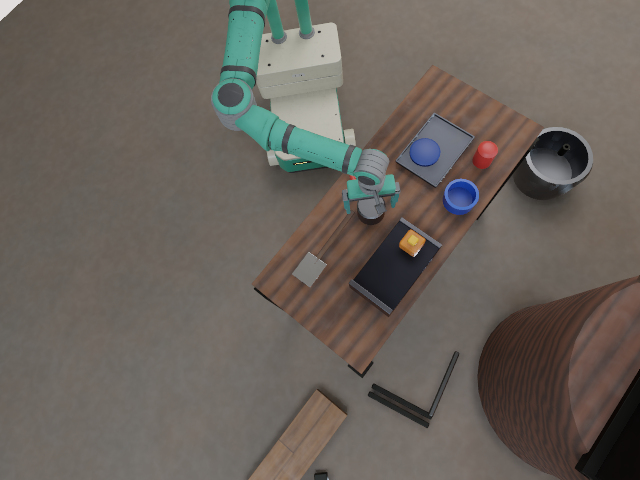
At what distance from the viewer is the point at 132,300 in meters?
2.251

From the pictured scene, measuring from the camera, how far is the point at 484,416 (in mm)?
1920

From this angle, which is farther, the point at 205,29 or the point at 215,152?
the point at 205,29

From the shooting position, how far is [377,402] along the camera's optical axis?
78.09 inches

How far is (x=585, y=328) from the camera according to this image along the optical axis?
1.181m

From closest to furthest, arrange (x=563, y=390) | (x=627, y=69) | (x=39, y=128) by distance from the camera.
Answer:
(x=563, y=390)
(x=627, y=69)
(x=39, y=128)

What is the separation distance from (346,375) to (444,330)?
1.697 ft

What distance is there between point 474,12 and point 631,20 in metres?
0.860

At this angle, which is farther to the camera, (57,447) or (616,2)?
(616,2)

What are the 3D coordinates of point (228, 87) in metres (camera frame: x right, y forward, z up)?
(-0.226, 1.049, 0.376)

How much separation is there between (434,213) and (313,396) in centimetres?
108.3

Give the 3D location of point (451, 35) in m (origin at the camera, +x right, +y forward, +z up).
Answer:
(0.775, 2.505, 1.205)

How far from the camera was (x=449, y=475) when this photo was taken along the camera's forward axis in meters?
1.869

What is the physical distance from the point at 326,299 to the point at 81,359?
62.27 inches

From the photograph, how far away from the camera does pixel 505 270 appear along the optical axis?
2.092 meters

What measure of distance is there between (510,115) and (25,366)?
254.7cm

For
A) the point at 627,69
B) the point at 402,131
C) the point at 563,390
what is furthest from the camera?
the point at 627,69

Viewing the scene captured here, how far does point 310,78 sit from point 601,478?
191.8 centimetres

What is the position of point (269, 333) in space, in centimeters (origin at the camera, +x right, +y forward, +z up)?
(-25.3, 212.6, -46.8)

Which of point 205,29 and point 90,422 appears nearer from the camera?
point 90,422

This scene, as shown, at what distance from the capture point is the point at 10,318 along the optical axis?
90.35 inches

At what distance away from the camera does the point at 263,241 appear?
2267 mm

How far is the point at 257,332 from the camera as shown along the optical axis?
7.001 ft
